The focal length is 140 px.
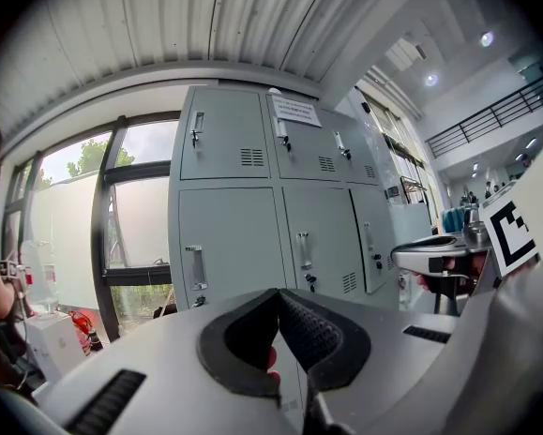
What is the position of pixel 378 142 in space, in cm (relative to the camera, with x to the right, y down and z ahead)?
(75.6, -53.7, 79.6)

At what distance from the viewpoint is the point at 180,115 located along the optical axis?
0.371 metres

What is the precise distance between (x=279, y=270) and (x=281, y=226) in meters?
0.122

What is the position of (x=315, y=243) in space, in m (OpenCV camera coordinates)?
(0.134, 0.079, 0.416)

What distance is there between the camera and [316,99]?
134.5cm

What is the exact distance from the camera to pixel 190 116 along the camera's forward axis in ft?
1.248

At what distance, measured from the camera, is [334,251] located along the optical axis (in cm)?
43.1

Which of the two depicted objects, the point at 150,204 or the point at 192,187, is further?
the point at 150,204

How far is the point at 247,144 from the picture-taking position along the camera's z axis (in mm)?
419

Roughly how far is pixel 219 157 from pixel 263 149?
14.0 cm

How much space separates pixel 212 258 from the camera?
32.4cm

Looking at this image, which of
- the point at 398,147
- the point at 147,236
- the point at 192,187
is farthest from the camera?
the point at 398,147

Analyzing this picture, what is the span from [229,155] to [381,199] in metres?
0.687

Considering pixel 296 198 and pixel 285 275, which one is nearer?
pixel 285 275

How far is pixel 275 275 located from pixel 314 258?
0.131m

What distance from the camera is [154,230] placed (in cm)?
95.1

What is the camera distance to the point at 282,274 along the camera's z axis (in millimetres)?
366

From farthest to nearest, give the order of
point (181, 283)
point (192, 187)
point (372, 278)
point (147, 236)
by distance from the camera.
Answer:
point (147, 236), point (372, 278), point (192, 187), point (181, 283)

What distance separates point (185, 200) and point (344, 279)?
54.2 cm

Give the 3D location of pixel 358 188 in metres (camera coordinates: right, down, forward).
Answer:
(0.366, -0.122, 0.534)

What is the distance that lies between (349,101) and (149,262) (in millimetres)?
3121

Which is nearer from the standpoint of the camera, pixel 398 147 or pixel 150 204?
pixel 150 204

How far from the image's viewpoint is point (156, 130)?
3.489 feet
